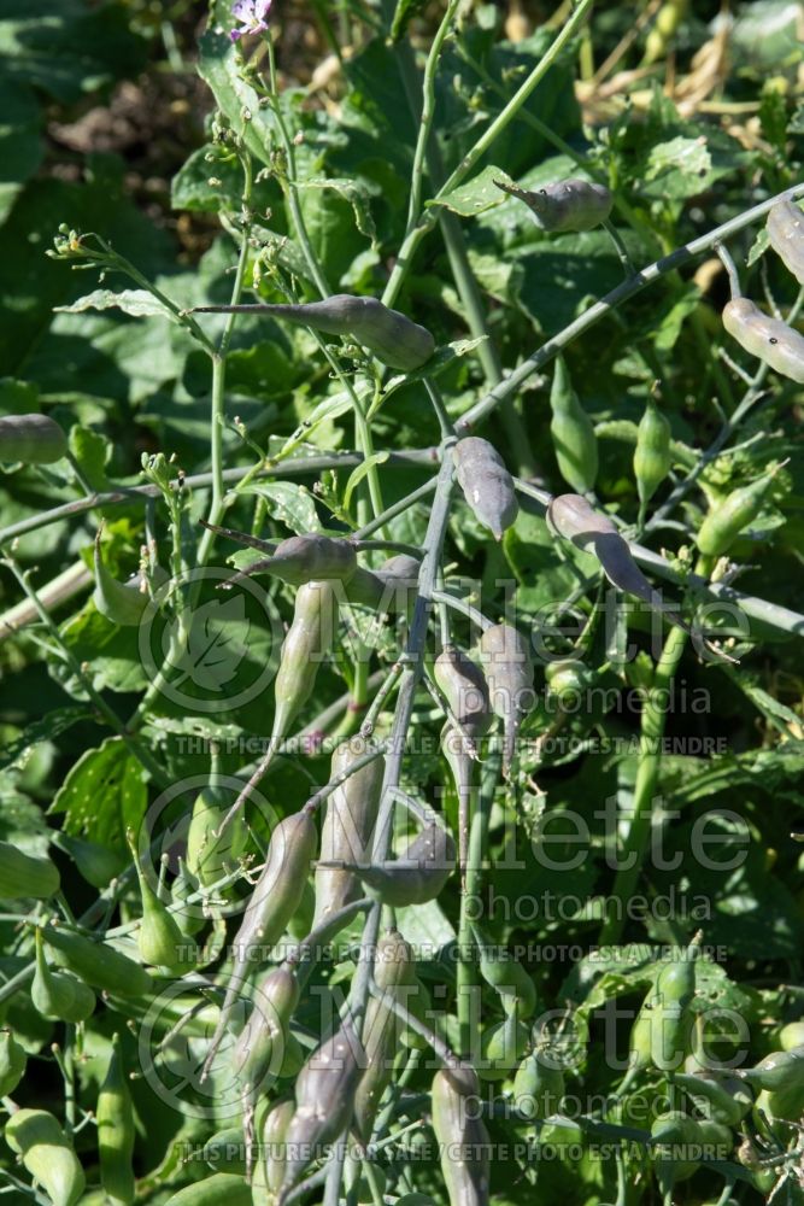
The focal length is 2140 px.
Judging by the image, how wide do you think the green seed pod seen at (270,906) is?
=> The green seed pod seen at (270,906) measures 9 mm across.
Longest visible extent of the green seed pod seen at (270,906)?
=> The maximum extent of the green seed pod seen at (270,906) is roughly 55 mm.
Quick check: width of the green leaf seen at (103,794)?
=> The green leaf seen at (103,794) is approximately 24 mm in width.
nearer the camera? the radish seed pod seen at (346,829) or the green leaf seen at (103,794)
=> Of the two, the radish seed pod seen at (346,829) and the green leaf seen at (103,794), the one nearest the camera is the radish seed pod.
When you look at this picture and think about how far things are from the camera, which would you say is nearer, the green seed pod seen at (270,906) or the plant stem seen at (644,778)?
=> Looking at the green seed pod seen at (270,906) and the plant stem seen at (644,778), what sits nearer the lens is the green seed pod.
